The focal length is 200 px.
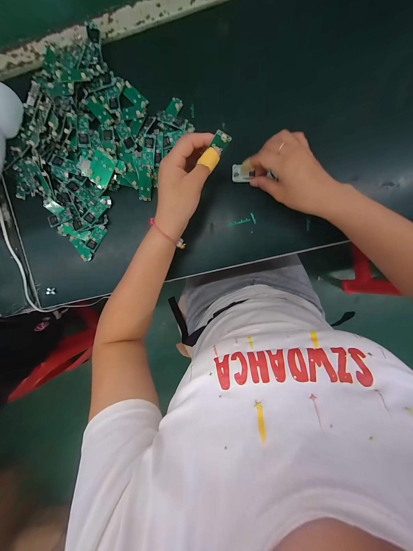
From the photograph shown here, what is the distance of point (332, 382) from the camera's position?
0.171 metres

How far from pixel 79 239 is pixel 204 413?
1.124 ft

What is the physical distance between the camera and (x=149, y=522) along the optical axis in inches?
5.31

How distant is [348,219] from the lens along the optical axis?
0.271 meters

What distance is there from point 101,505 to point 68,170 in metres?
0.406

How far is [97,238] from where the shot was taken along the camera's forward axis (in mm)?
345

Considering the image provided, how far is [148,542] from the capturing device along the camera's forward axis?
12.9cm

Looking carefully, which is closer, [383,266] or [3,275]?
[383,266]

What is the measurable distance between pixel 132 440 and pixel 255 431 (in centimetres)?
12.0

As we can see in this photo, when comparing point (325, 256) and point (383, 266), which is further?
point (325, 256)

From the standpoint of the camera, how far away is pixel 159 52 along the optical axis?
12.41 inches

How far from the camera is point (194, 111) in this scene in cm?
31.6

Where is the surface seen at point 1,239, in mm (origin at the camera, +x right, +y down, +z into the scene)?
(-370, -65, 352)

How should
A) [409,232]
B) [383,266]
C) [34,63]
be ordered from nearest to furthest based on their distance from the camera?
[409,232] < [383,266] < [34,63]

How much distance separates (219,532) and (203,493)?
1.9 cm

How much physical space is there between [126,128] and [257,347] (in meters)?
0.375

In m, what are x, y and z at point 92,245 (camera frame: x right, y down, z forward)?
(-0.201, -0.052, 0.346)

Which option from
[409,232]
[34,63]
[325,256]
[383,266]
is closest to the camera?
[409,232]

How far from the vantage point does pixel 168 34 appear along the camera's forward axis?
0.312 metres

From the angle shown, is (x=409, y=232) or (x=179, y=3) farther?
(x=179, y=3)

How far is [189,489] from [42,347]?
2.745ft

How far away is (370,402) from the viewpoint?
0.505 ft

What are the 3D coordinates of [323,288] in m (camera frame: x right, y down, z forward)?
(0.646, 0.074, 1.075)
